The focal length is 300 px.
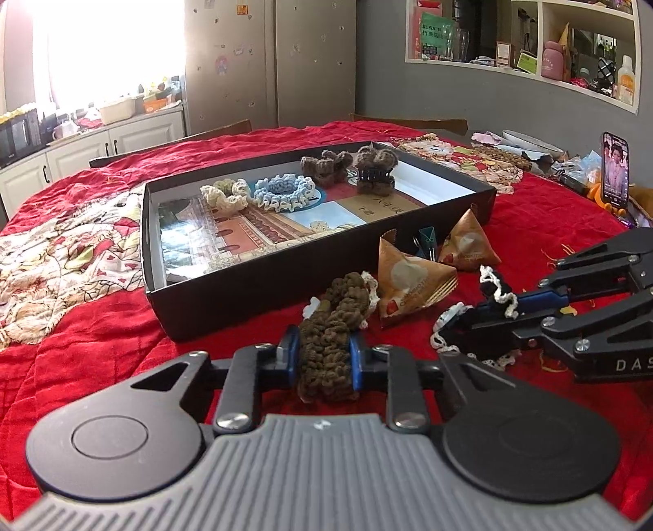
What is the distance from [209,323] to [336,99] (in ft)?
5.272

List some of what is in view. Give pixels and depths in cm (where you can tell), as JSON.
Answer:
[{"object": "brown crocheted scrunchie", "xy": [339, 323], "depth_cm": 14.6}, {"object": "patterned quilt panel", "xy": [61, 253]}, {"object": "cream scrunchie", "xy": [224, 200], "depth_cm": 27.7}, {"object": "black box", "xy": [229, 304], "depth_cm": 16.8}, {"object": "phone", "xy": [614, 172]}]

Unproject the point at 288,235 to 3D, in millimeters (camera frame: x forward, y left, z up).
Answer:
(255, 29, 21)

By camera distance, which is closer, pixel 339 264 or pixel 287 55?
pixel 339 264

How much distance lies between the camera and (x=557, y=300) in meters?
0.133

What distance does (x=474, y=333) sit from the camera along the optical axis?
0.484 feet

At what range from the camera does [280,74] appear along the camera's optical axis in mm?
1290

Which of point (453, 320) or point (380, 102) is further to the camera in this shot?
point (380, 102)

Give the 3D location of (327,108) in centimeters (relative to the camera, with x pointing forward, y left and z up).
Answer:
(149.6, -2.2, 81.2)

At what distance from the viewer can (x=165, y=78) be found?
1.455 meters

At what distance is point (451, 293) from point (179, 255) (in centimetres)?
21.1

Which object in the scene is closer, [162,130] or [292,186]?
[292,186]

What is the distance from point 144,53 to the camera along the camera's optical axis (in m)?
1.441

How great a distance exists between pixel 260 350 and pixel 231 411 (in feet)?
0.139

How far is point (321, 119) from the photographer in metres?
1.509

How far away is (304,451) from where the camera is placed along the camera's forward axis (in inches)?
1.88

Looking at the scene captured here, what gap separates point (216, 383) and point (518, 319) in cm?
14.4

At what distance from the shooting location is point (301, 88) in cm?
137.7
